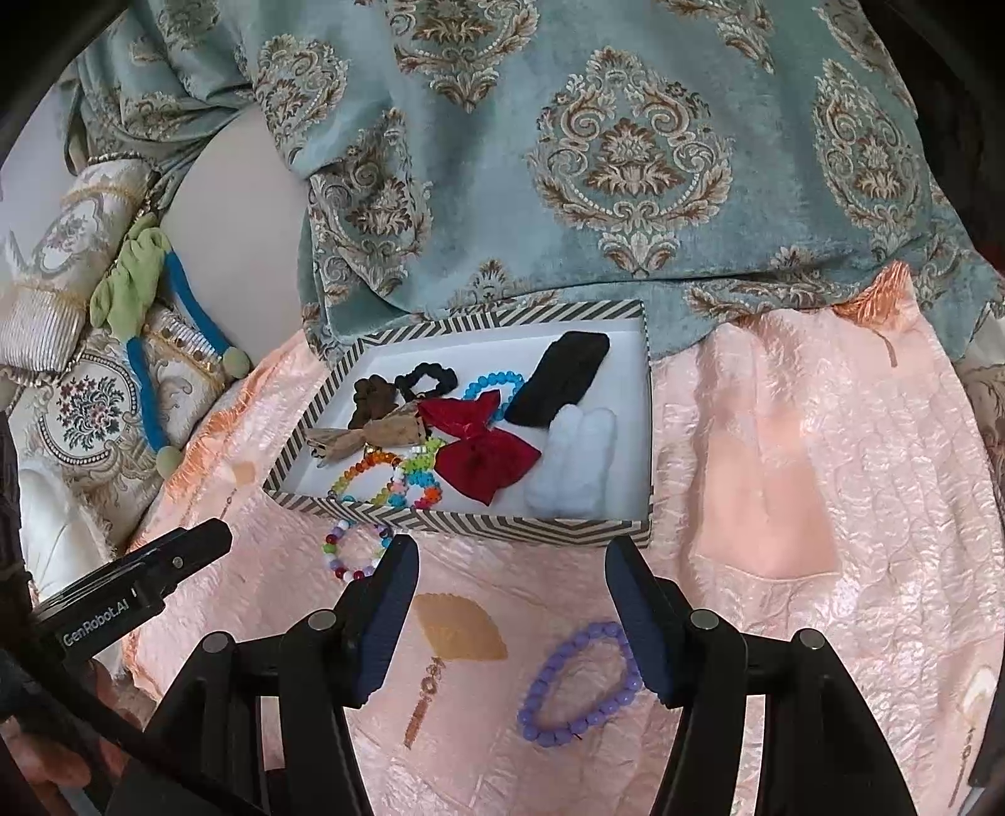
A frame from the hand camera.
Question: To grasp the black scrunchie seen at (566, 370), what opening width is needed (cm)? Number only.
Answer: 4.8

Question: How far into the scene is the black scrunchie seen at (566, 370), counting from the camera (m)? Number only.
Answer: 0.300

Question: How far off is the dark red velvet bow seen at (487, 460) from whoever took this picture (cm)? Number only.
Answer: 27.7

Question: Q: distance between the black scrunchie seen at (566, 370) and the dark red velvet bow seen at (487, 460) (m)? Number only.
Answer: 0.097

